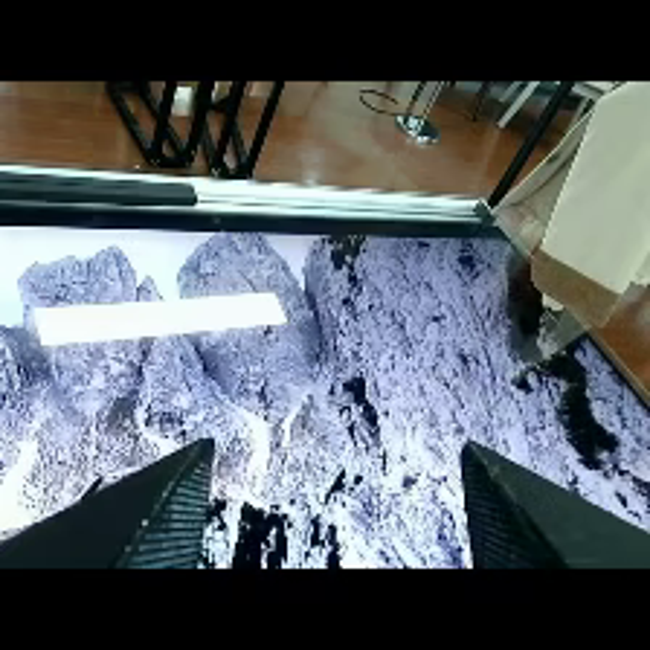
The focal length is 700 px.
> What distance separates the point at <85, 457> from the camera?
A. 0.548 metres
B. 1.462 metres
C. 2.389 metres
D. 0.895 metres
A
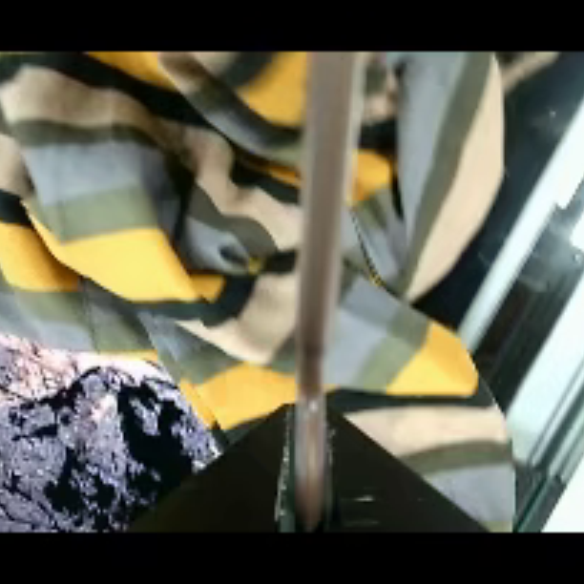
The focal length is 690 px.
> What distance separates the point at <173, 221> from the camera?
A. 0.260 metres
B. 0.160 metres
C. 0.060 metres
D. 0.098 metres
A
